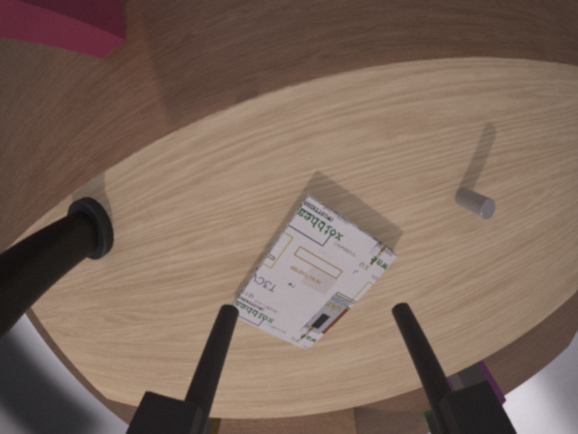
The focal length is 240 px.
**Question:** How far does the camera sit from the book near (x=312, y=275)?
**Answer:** 10.2 inches

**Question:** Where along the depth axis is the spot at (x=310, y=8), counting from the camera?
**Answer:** 34.8 inches

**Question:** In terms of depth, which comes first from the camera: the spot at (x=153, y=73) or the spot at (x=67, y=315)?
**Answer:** the spot at (x=67, y=315)

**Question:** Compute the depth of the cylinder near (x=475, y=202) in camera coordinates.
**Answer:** 7.9 inches

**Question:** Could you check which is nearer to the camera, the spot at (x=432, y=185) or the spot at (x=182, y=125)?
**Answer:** the spot at (x=432, y=185)

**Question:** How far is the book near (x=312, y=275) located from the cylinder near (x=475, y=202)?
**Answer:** 7.7 inches

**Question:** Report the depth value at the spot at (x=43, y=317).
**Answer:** 14.7 inches

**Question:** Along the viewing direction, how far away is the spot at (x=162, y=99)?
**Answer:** 41.5 inches

